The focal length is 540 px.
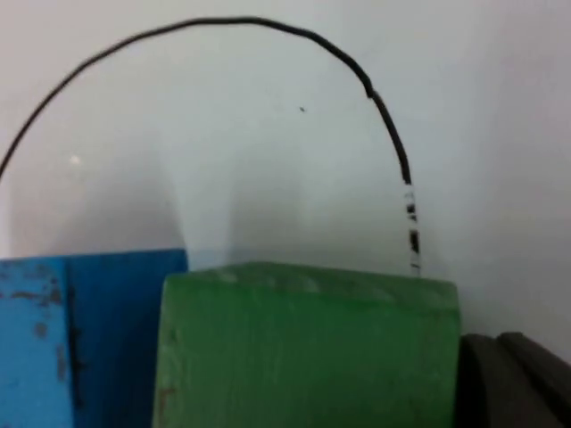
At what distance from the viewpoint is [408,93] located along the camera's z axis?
130 mm

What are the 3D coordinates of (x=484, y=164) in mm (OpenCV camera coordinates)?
(46, -15, 125)

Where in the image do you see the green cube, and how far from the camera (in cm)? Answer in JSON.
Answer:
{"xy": [308, 352], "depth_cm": 9.0}

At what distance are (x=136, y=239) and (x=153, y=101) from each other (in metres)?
0.038

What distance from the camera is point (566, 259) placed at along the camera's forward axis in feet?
0.395

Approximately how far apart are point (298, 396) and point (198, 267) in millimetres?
62

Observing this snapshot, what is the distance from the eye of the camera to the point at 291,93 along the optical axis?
0.138 m

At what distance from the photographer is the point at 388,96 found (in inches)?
5.18

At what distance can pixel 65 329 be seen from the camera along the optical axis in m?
0.097

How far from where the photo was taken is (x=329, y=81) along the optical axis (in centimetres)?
13.6

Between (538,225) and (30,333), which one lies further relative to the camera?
(538,225)

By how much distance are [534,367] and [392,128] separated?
61 millimetres

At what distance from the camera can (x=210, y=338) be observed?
93 millimetres

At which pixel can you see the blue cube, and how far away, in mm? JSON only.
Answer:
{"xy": [90, 339], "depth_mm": 102}

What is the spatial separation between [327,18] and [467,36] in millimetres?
34

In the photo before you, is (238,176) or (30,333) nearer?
(30,333)

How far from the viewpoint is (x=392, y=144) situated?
13.1 centimetres

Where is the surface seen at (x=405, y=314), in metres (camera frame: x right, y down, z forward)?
(0.020, 0.014, 0.088)
